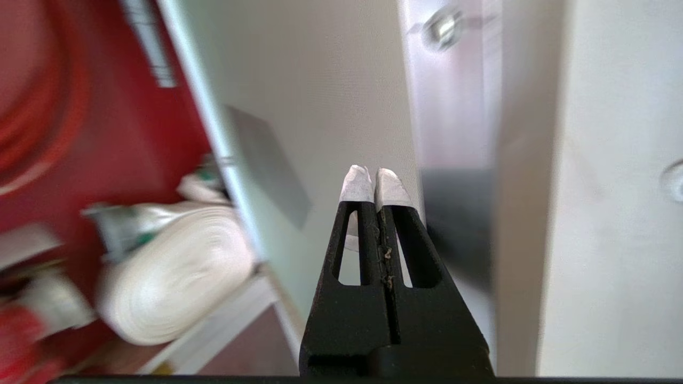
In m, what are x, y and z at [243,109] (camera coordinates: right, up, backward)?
(-0.150, 0.120, -0.531)

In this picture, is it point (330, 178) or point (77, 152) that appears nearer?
point (330, 178)

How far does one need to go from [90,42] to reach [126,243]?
0.336 m

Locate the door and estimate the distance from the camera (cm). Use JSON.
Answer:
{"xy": [320, 80], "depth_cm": 38.8}

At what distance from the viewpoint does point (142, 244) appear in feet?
1.987

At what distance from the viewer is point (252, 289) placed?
72.9cm

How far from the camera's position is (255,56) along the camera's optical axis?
45.1 centimetres

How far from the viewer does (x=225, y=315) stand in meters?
0.687

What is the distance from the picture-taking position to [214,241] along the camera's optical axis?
0.682 metres

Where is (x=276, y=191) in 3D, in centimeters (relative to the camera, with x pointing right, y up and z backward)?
(-10.7, -0.4, -57.6)

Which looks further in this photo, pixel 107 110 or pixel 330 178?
pixel 107 110

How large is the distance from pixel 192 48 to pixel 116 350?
558mm

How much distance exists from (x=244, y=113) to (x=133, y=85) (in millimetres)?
264

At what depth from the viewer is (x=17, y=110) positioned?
0.432 metres

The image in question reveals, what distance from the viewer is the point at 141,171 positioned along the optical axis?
2.204 ft

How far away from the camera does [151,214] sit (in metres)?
0.614

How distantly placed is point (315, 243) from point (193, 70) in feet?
1.107
